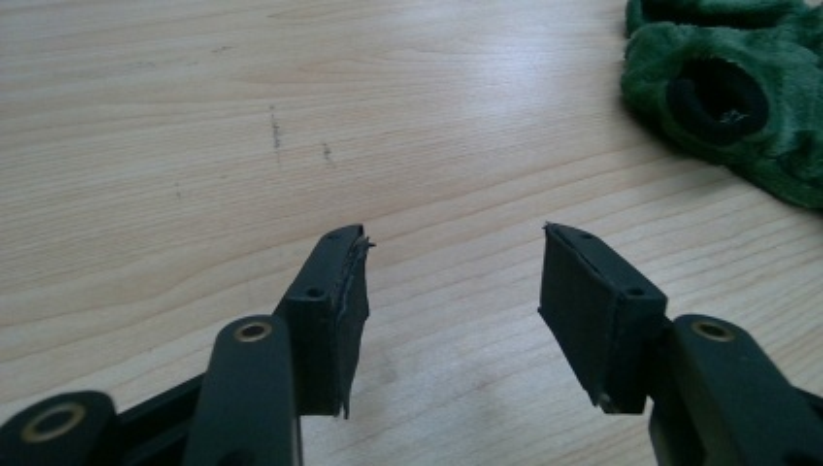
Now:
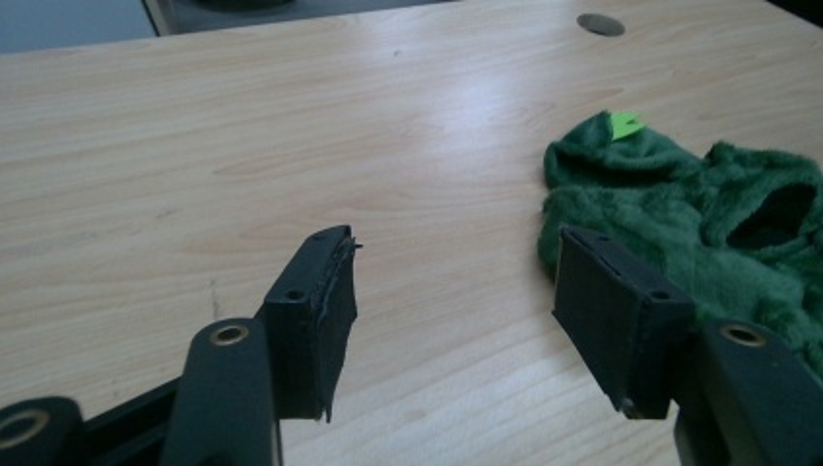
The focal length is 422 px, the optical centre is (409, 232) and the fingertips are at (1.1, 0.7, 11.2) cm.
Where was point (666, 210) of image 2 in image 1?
[775, 50]
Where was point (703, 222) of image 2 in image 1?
[819, 61]
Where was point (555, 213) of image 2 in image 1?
[641, 51]
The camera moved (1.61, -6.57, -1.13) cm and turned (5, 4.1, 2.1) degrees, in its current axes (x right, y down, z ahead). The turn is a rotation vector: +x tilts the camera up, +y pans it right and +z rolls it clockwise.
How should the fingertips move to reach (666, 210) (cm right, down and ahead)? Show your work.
Match in image 1: (775, 50)
Lens distortion: small
Without the rotation = (775, 50) rotated by (-5, -4.1, -2.1) degrees = (709, 89)
Shift in y = 89 − 210 = -121 px
Pixels from centre = 89 − 232 = -143 px
Depth = (focal length × move down − pixels from centre × move ahead) / shift = (422 × (-6.57) − (-143) × (-1.13)) / (-121) = (-2772.54 − 161.59) / (-121) = -2934.13 / (-121) = 24.2 cm
Right of the camera ≈ 14.9 cm
Down from the camera ≈ -1.2 cm
From the fingertips = (right, down, depth) − fingertips = (14.9, -1.2, 24.2) − (1.1, 0.7, 11.2) = (13.8, -1.9, 13.0) cm
Between the fingers? no
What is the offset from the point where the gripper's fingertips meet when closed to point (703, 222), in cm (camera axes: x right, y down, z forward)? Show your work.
Match in image 1: (819, 61)
Lens distortion: small
Without the rotation = (819, 61) rotated by (-5, -4.1, -2.1) degrees = (748, 99)
Shift in y = 99 − 222 = -123 px
Pixels from centre = 99 − 232 = -133 px
Depth = (focal length × move down − pixels from centre × move ahead) / shift = (422 × (-6.57) − (-133) × (-1.13)) / (-123) = (-2772.54 − 150.29) / (-123) = -2922.83 / (-123) = 23.8 cm
Right of the camera ≈ 16.8 cm
Down from the camera ≈ -0.6 cm
From the fingertips = (right, down, depth) − fingertips = (16.8, -0.6, 23.8) − (1.1, 0.7, 11.2) = (15.7, -1.3, 12.6) cm
Between the fingers? no
